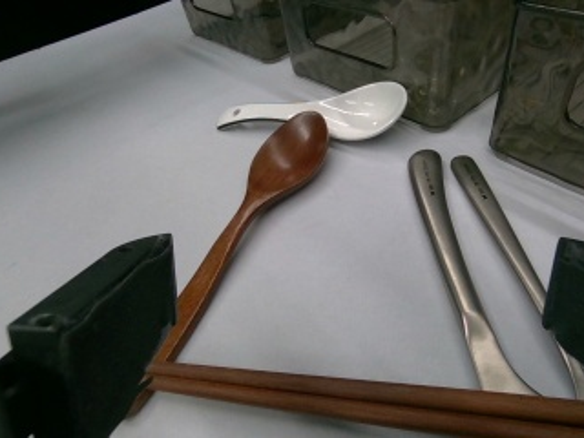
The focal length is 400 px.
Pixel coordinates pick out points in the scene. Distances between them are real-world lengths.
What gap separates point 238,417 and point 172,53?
1.216 ft

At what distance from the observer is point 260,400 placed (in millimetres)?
133

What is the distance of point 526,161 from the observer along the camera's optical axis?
0.19 metres

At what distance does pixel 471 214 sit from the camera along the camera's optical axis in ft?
0.60

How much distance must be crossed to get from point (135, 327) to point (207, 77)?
1.035 ft

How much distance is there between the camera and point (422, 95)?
223 mm

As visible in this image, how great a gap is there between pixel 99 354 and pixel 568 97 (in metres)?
0.19

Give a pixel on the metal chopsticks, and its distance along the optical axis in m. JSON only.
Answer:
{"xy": [457, 265], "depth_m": 0.161}

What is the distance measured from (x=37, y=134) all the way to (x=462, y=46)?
32.9 cm

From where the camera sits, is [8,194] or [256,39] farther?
[256,39]

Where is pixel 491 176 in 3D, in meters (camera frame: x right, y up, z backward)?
(0.103, 0.022, -0.198)

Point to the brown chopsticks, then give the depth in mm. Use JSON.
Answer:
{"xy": [389, 398], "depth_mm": 123}

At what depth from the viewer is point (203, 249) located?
20.5 cm

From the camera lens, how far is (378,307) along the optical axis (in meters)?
0.16

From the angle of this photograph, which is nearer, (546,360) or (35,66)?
(546,360)

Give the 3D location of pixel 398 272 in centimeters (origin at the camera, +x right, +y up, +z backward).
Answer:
(4.7, -2.3, -16.9)

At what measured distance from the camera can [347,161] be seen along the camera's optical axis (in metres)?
0.23

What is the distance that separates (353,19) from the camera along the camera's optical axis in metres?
0.24

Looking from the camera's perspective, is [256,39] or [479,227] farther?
[256,39]
